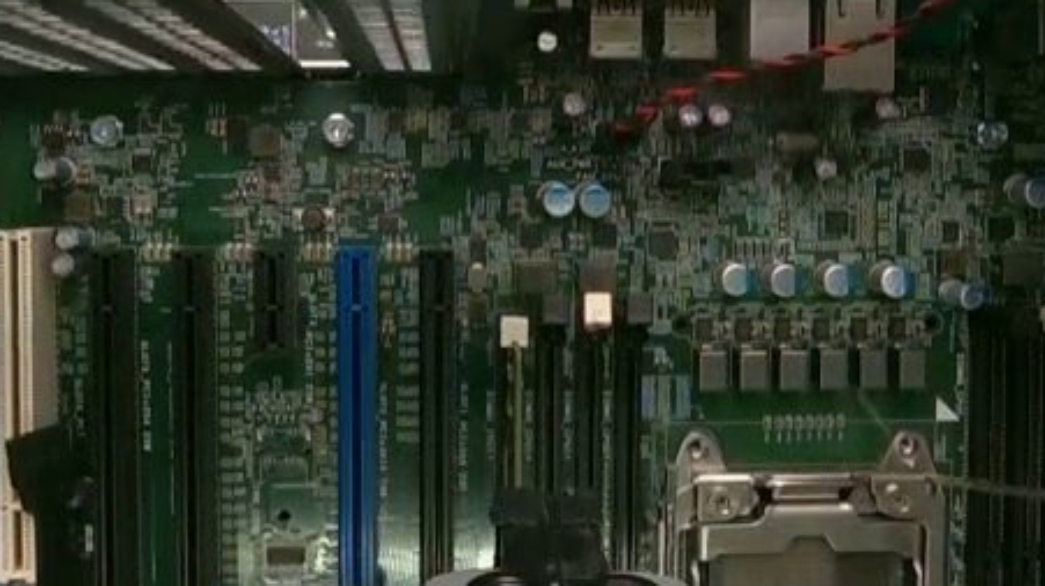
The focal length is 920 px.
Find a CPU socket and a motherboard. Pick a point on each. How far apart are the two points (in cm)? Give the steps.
CPU socket: at (812, 515), depth ~ 23.5 cm
Motherboard: at (209, 223), depth ~ 23.4 cm
Difference in the image plane ~ 17.3 cm
Depth difference = 23.5 - 23.4 = 0.1 cm
Total distance = sqrt(difference in the image plane**2 + depth difference**2) = sqrt(17.3**2 + 0.1**2) = 17.3 cm
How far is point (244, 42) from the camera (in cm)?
18.3
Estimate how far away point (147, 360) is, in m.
0.234
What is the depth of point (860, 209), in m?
0.239
